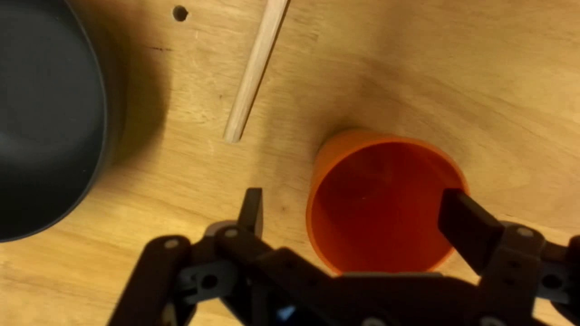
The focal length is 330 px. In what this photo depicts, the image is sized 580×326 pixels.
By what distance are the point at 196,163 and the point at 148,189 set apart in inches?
1.72

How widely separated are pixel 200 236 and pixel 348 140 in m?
0.145

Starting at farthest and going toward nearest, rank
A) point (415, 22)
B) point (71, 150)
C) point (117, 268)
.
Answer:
1. point (117, 268)
2. point (71, 150)
3. point (415, 22)

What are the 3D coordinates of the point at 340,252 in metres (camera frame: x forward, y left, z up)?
(0.189, -0.028, -0.050)

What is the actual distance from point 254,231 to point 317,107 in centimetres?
13.1

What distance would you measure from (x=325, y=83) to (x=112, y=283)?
0.776ft

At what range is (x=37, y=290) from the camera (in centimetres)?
28.1

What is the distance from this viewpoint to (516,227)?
119 mm

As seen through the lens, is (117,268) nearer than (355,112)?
No

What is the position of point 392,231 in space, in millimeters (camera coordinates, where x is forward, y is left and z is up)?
(206, -62, -41)

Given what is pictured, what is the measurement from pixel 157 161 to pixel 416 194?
18.3 cm

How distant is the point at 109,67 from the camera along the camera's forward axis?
182 mm

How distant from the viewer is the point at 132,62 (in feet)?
0.747

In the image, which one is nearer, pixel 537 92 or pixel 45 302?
pixel 537 92

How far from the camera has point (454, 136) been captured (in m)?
0.235

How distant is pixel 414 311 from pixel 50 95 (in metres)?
0.266

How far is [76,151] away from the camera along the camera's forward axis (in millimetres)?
243

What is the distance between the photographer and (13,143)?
244mm

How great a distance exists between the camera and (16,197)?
228 mm

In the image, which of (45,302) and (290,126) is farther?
(45,302)

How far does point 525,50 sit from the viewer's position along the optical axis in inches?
8.59

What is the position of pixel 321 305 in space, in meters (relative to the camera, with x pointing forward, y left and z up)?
(0.074, -0.007, -0.031)

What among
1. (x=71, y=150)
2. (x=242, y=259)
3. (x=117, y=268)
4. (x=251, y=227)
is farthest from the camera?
(x=117, y=268)
